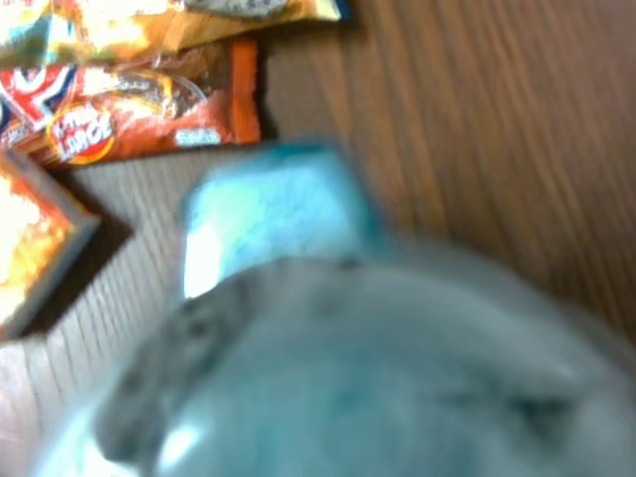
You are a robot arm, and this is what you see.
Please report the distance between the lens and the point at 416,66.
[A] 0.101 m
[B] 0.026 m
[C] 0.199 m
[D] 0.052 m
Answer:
[C] 0.199 m
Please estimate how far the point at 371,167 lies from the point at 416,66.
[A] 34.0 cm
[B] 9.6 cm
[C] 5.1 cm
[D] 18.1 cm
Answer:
[C] 5.1 cm
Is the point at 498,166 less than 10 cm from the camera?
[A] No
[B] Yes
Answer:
[A] No
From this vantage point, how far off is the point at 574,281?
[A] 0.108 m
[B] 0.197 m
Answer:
[B] 0.197 m
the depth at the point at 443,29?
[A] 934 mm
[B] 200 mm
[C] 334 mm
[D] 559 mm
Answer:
[B] 200 mm
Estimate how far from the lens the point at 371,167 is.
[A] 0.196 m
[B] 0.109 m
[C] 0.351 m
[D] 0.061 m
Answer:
[A] 0.196 m
